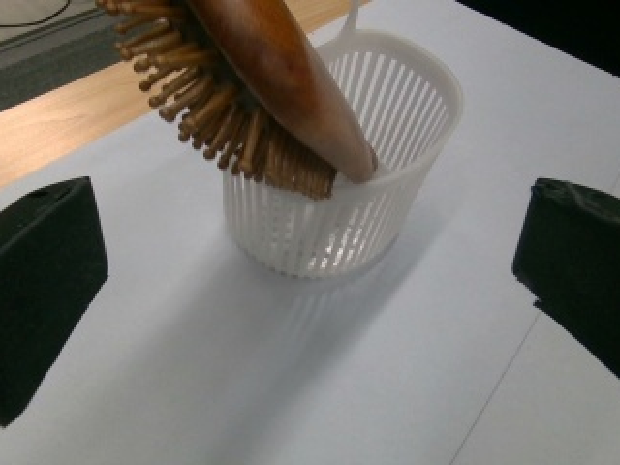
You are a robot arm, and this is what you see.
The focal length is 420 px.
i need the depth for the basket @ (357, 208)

20.0 centimetres.

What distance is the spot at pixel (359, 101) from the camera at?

28.3 centimetres.

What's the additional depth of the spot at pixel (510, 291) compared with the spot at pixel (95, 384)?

7.1 centimetres.

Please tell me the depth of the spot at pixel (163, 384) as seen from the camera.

20.8 centimetres.

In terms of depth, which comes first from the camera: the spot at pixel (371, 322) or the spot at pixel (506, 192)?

The spot at pixel (371, 322).

